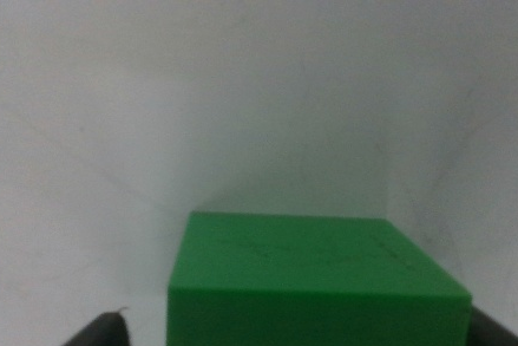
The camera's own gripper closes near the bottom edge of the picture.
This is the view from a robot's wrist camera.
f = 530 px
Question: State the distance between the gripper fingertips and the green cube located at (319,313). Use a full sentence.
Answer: Measured at the fingertips, my distance to the green cube located at (319,313) is 2.6 cm.

